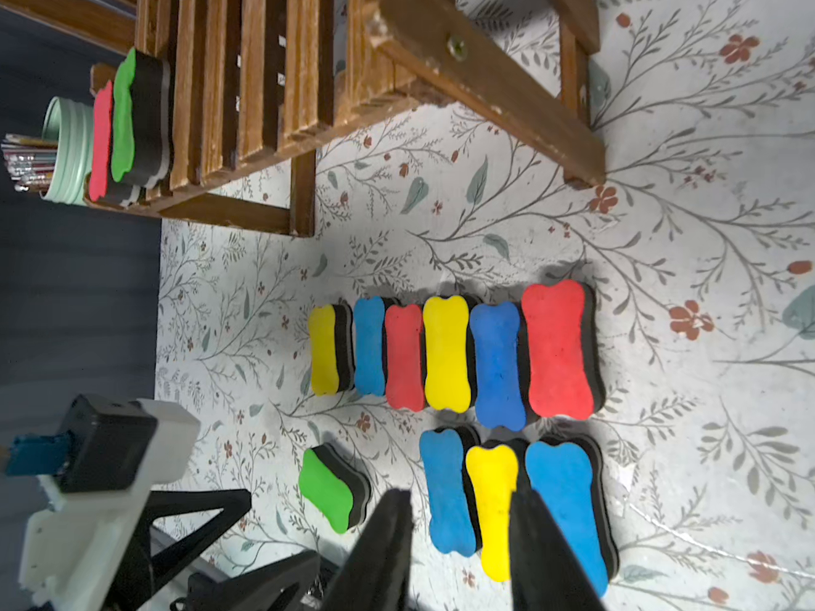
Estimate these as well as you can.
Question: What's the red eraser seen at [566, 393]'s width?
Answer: about 3.6 centimetres

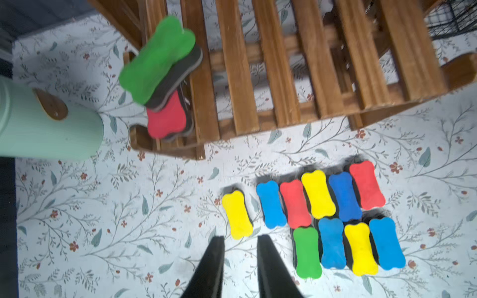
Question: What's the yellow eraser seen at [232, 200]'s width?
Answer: about 3.3 centimetres

